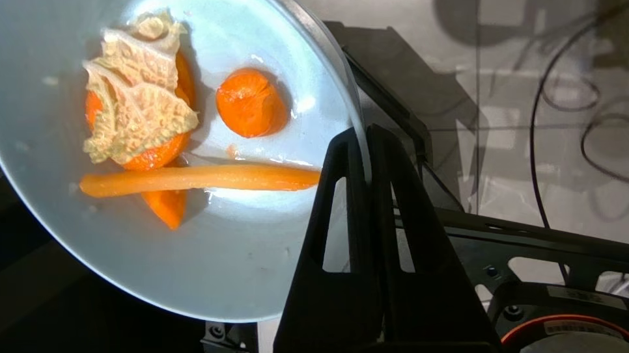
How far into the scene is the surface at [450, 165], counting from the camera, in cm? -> around 77.7 centimetres
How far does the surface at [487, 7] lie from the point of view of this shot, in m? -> around 0.633 metres
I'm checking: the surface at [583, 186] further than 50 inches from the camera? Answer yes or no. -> no
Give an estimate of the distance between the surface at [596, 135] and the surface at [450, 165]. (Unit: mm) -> around 243 millimetres
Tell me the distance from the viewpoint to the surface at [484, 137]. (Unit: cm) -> around 73.3 centimetres
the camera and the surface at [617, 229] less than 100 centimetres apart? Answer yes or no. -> yes
